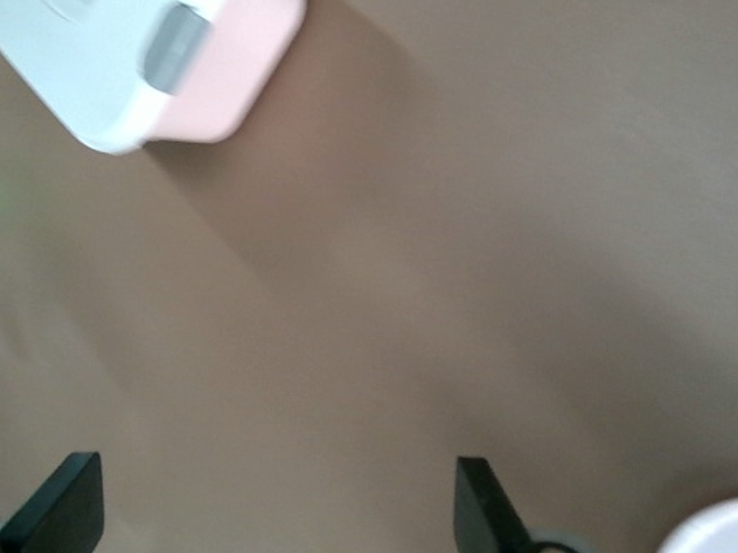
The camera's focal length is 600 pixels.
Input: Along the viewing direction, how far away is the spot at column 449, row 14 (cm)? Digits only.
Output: 50.1
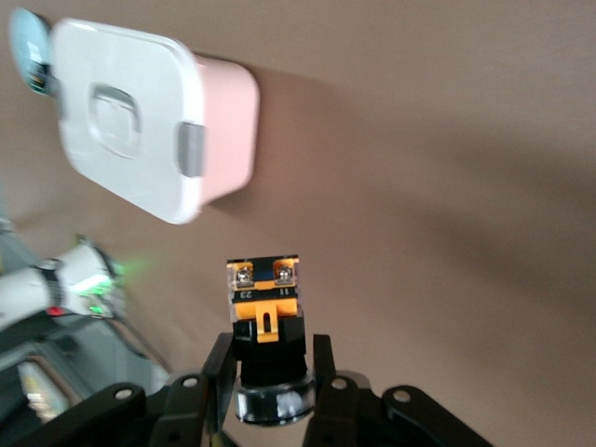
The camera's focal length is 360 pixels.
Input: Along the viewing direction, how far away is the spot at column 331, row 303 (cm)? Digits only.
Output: 58.0
